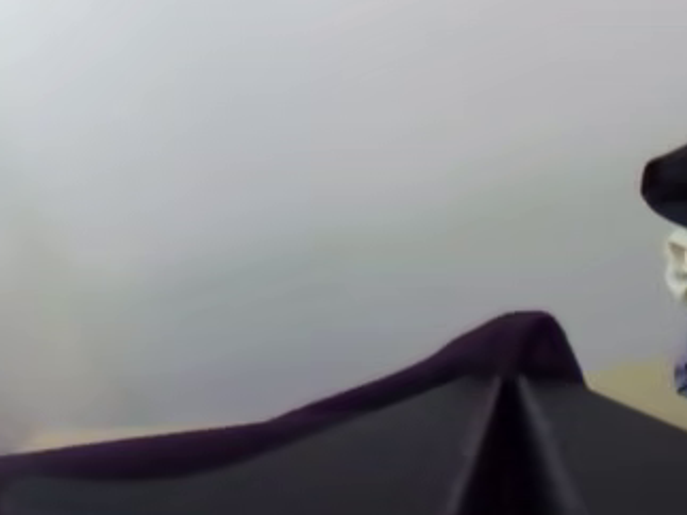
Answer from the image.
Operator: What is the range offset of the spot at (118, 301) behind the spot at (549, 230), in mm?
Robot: About 249 mm
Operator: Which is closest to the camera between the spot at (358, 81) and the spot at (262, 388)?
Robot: The spot at (358, 81)
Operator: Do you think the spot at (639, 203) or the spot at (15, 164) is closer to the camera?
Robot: The spot at (639, 203)
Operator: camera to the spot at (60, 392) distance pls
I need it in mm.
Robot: About 989 mm
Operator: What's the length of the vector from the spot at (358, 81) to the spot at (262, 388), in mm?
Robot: About 373 mm
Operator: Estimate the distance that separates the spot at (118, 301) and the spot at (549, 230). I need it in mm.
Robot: About 523 mm
